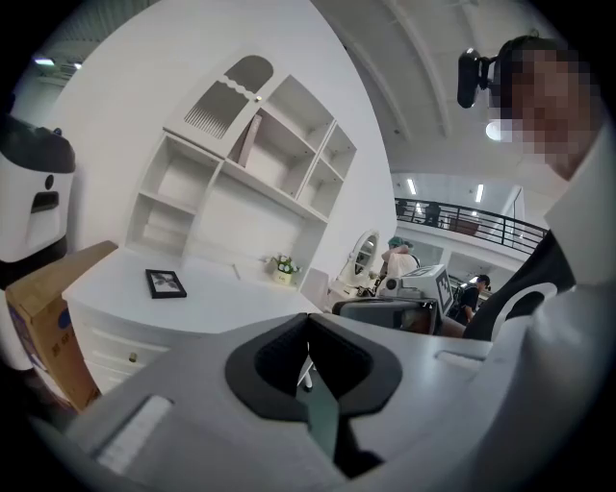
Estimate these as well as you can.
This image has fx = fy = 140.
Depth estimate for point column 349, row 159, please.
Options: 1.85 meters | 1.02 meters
1.02 meters
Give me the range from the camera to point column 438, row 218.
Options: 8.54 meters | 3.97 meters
3.97 meters
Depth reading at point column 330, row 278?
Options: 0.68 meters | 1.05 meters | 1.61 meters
1.61 meters
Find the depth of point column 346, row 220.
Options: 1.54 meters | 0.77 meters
1.54 meters
